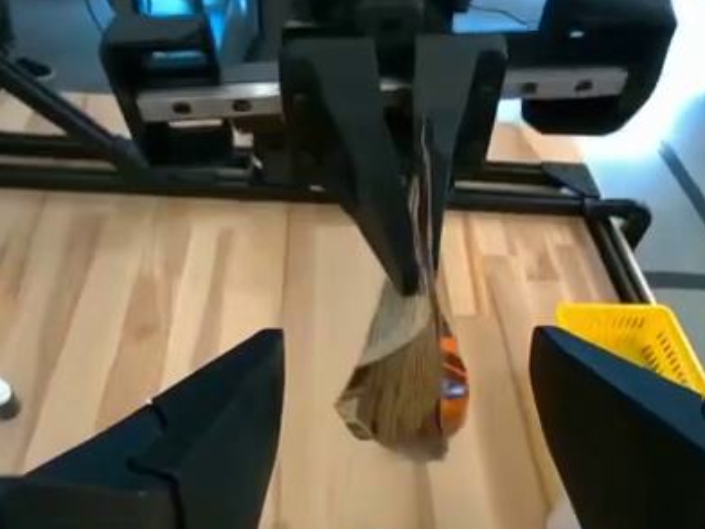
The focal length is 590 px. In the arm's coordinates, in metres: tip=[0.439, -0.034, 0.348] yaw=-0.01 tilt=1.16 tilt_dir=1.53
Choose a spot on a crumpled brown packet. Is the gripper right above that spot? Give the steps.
Crumpled brown packet: at (405, 387)
Spot straight below the gripper: below the picture
Error right in the picture: about 0.003 m
Error up in the picture: about 0.019 m
Picture right, in the arm's axes = (cos(yaw), sin(yaw)) = (cos(-0.01), sin(-0.01)) = (1.000, -0.010)
Picture up, in the arm's axes = (-sin(yaw), cos(yaw)) = (0.010, 1.000)
Move = error right * picture right + error up * picture up = 0.003 * (1.000, -0.010) + 0.019 * (0.010, 1.000) = (0.003, 0.019) m
New position = tip + move = (0.439, -0.034) + (0.003, 0.019) = (0.442, -0.015) m
Length of the move = sqrt(0.003^2 + 0.019^2) = 0.019 m
Lined up (within 0.02 m)? 0.019 < 0.02, so yes
